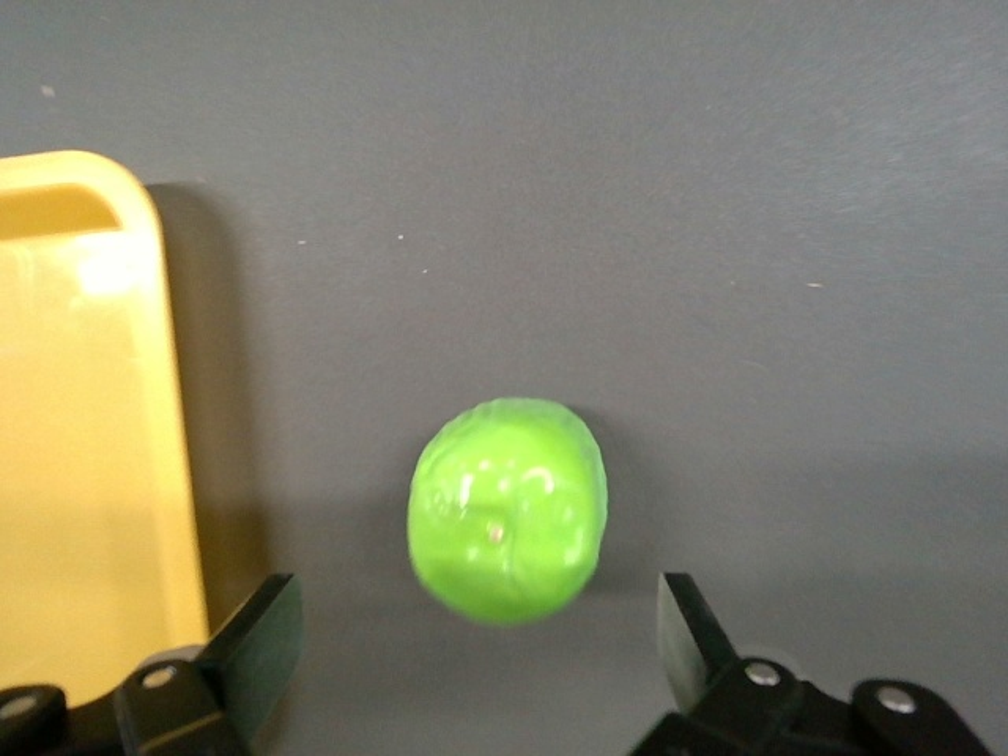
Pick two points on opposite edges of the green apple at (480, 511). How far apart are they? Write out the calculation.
True span ≈ 6.0 cm
Opposite edges: (408, 511), (605, 511)
Apparent span = 605 - 408 = 197 px
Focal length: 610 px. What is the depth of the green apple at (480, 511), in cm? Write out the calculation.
Depth = focal length × true span / apparent span = 610 × 6.0 / 197 = 18.6 cm
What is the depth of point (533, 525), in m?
0.172
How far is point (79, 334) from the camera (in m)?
0.265
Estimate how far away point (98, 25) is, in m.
0.261
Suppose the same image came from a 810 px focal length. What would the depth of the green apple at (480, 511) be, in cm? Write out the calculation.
Depth = focal length × true span / apparent span = 810 × 6.0 / 197 = 24.7 cm
